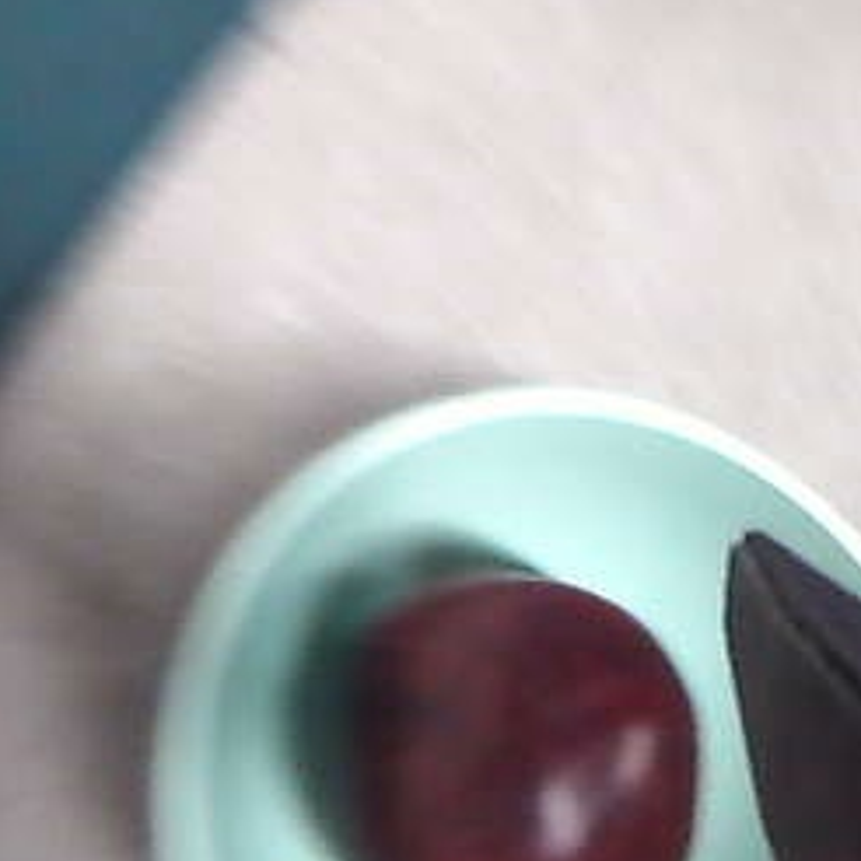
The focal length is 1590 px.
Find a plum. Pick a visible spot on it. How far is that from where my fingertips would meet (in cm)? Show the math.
Where the fingertips would meet: pixel (364, 586), depth ≈ 12.3 cm
Plum: pixel (533, 771), depth ≈ 23.0 cm
Forward = object depth - fingertip depth = 23.0 - 12.3 = 10.7 cm
Right of the fingertips ≈ 2.5 cm
Down from the fingertips ≈ 5.2 cm
Total distance = sqrt(forward^2 + right^2 + down^2) = sqrt(10.7^2 + 2.5^2 + 5.2^2) = 12.2 cm
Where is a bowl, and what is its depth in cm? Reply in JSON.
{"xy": [243, 764], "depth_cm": 27.0}
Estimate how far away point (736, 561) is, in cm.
11.9
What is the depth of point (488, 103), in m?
0.346
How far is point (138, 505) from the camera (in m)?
0.305
